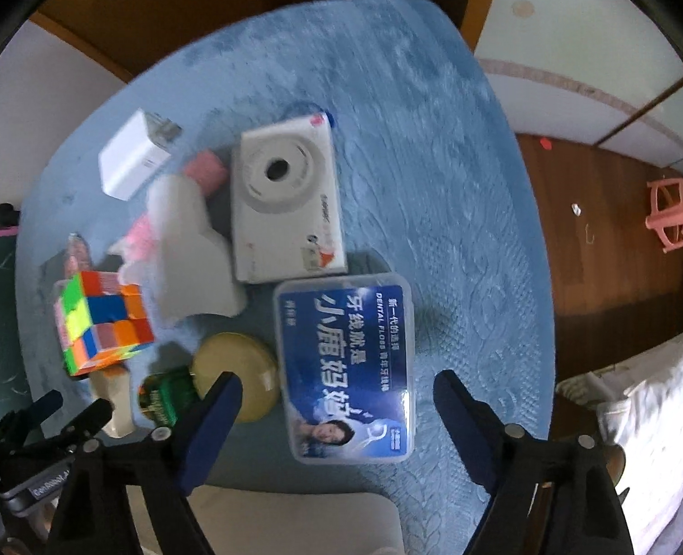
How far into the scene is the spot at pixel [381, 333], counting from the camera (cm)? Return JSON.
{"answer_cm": 11.6}
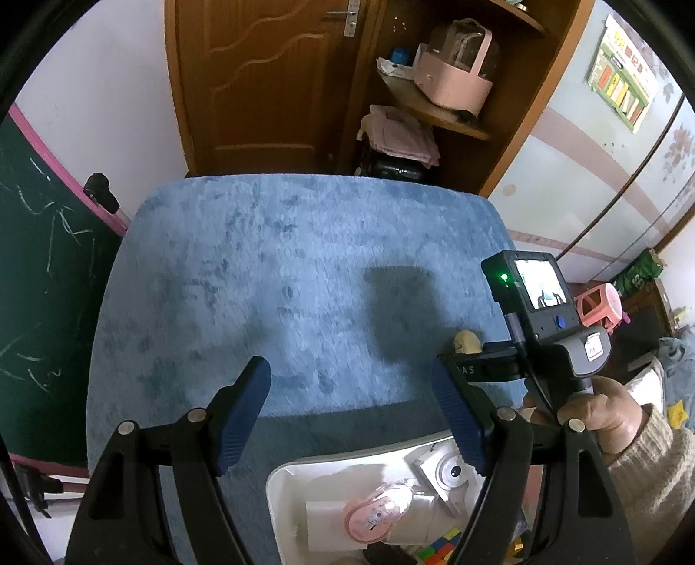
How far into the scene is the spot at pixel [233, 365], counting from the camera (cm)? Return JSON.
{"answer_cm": 25.2}
